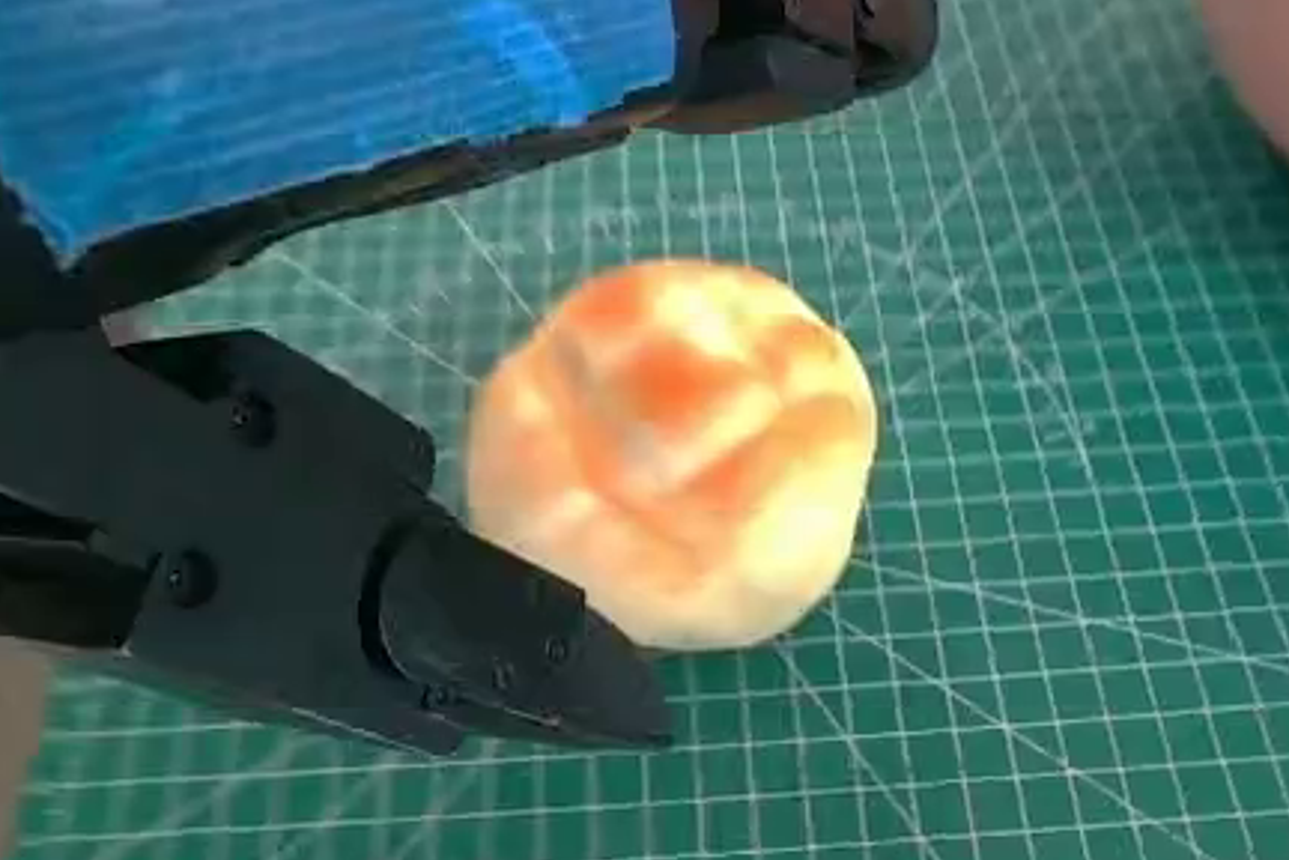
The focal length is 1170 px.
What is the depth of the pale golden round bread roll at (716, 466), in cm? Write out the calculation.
Real span ~ 7.0 cm
Opposite edges: (530, 338), (845, 554)
Span in the image = sqrt((845 - 530)**2 + (554 - 338)**2) = 382 px
Depth = focal length * real span / span in the image = 1170 * 7.0 / 382 = 21.4 cm
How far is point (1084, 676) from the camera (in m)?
0.224
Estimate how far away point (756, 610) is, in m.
0.197
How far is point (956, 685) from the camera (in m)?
0.224
